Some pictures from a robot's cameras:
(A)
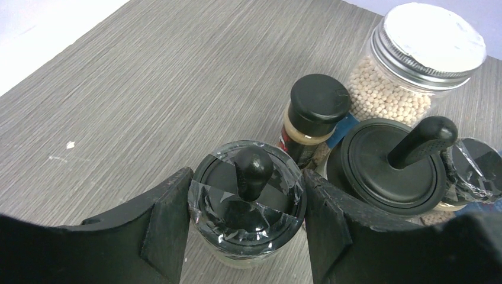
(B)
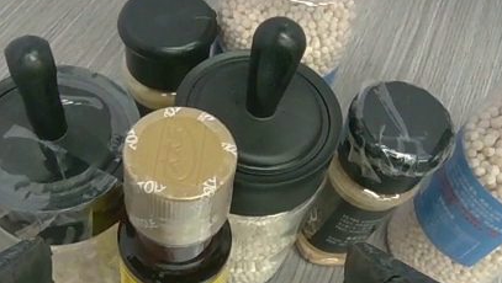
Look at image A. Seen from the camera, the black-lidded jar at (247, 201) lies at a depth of 0.12m.
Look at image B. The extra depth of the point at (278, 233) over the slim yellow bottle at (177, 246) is 0.07m.
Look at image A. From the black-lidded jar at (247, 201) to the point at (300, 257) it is 0.13m.
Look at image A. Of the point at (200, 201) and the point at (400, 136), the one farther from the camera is the point at (400, 136).
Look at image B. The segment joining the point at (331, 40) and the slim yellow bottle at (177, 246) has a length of 0.12m.
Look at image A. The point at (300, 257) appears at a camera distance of 0.22m.
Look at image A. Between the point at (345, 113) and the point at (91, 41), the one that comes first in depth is the point at (345, 113).
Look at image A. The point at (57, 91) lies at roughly 0.28m from the camera.
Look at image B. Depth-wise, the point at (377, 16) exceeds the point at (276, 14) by 0.20m.
